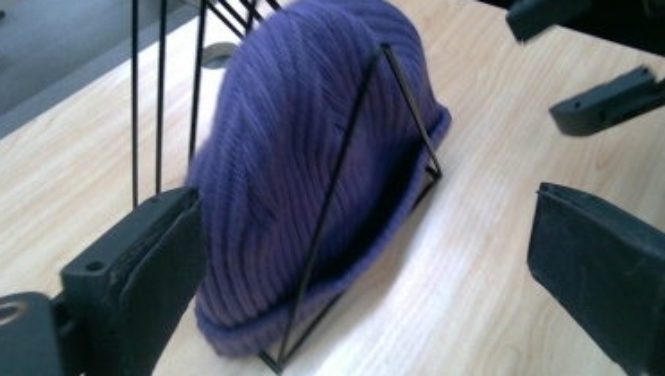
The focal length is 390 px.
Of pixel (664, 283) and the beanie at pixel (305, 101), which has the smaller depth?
pixel (664, 283)
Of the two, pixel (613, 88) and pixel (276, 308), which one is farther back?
pixel (276, 308)
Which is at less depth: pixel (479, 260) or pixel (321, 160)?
pixel (321, 160)
